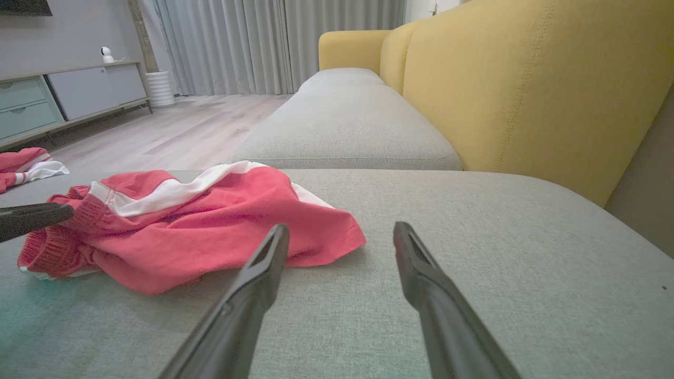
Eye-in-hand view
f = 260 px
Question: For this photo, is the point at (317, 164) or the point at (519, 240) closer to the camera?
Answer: the point at (519, 240)

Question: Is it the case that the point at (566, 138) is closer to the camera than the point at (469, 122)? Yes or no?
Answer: yes

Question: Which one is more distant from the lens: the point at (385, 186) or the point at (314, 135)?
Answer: the point at (314, 135)

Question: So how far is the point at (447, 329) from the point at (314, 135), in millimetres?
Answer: approx. 614 mm

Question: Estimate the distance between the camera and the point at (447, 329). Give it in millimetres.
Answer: approx. 64 mm

